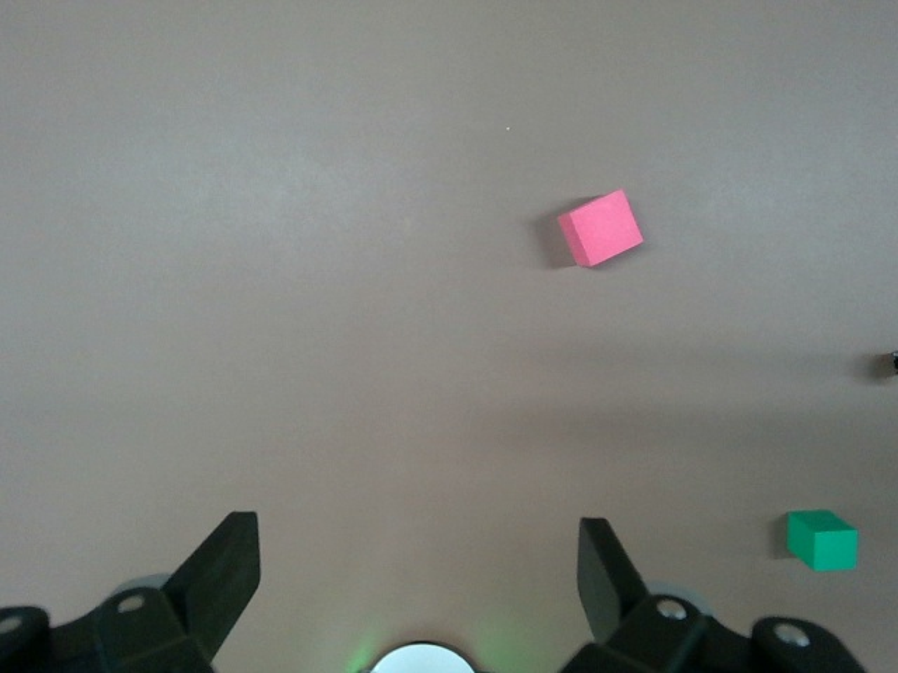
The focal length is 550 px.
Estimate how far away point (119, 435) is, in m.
0.646
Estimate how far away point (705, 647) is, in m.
0.098
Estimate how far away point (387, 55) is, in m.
0.582
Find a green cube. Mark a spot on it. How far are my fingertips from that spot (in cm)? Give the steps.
Where the fingertips would meet: pixel (419, 547), depth ≈ 16.4 cm
Green cube: pixel (821, 540), depth ≈ 61.9 cm
Forward = object depth − fingertip depth = 61.9 − 16.4 = 45.5 cm
Right of the fingertips ≈ 43.3 cm
Down from the fingertips ≈ 16.5 cm
Distance = √(forward² + right² + down²) = √(45.5² + 43.3² + 16.5²) = 64.9 cm
